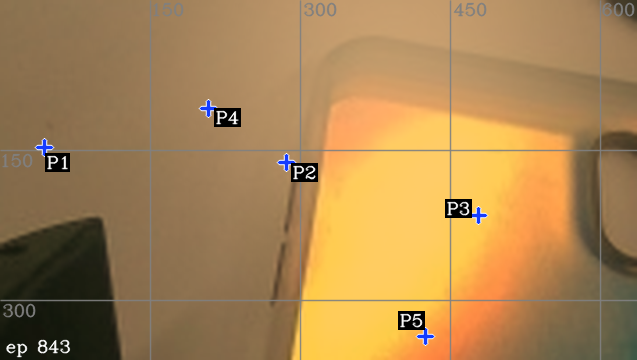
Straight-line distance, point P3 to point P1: 7.4 centimetres.
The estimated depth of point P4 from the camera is 14.1 centimetres.
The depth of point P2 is 13.6 centimetres.
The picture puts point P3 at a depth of 13.4 centimetres.
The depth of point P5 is 12.0 centimetres.
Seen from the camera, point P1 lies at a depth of 13.3 centimetres.
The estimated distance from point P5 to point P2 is 3.9 centimetres.
